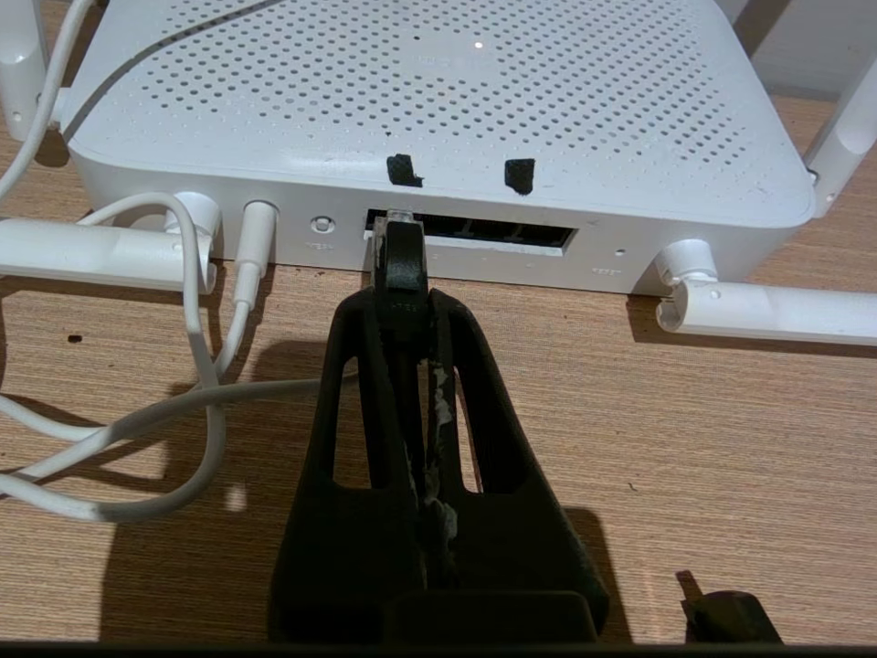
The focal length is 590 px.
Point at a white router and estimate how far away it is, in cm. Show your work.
Position in the image: (562, 126)
Edge pixels: (79, 173), (851, 173)
Apparent size = 851 − 79 = 772 px
True size ≈ 21.6 cm
Depth = focal length × true size ÷ apparent size = 590 × 21.6 ÷ 772 = 16.5 cm
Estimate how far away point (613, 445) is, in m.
0.153
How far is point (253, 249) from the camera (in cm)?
14.7
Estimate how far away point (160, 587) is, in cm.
12.4
